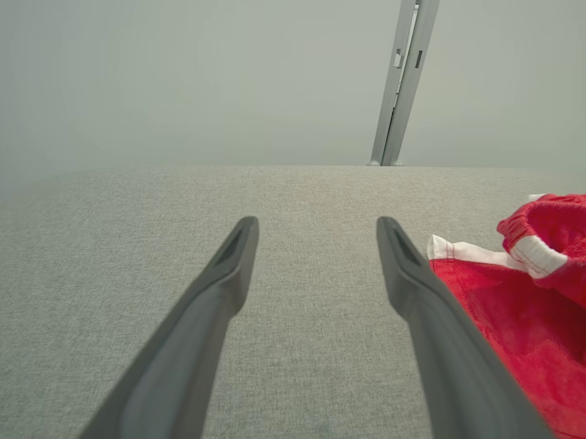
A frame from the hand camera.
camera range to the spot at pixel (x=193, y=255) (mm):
262
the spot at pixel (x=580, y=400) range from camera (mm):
166
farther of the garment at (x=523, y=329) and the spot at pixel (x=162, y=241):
spot at pixel (x=162, y=241)
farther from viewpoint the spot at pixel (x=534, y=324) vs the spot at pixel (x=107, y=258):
spot at pixel (x=107, y=258)
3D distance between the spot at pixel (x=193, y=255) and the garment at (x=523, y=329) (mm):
261
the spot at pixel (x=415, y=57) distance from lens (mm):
609
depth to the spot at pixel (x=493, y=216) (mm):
328
